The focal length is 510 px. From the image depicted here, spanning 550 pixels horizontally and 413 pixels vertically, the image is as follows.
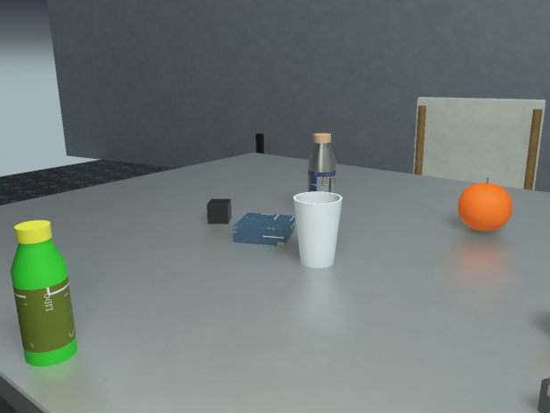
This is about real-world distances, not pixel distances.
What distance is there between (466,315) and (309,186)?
1.289ft

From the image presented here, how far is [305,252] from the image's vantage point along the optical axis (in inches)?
27.80

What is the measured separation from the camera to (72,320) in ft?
1.648

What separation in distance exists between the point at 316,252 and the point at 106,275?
0.935ft

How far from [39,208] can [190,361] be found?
0.665 m

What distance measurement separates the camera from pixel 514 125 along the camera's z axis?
1747 mm

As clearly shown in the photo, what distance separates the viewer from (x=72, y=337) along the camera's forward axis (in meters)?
0.502

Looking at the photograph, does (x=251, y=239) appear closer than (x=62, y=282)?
No

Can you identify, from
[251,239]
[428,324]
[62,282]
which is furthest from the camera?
[251,239]

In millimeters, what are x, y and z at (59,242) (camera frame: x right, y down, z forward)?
(-343, 58, 822)

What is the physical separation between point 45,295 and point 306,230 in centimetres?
33.9

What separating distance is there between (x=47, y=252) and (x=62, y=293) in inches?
1.64

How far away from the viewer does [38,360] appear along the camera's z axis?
486mm

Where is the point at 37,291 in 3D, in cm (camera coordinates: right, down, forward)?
(-21.5, 7.7, 46.7)

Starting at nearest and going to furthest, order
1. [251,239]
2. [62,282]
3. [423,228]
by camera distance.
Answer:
[62,282]
[251,239]
[423,228]

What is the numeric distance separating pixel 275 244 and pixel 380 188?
421 millimetres

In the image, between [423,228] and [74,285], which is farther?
[423,228]

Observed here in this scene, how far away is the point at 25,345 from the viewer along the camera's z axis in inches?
19.14

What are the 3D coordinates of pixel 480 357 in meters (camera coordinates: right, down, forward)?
(0.196, 0.144, 0.490)

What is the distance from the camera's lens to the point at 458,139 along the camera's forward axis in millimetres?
1848

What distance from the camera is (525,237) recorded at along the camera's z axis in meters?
0.815

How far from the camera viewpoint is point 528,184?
176.0 cm
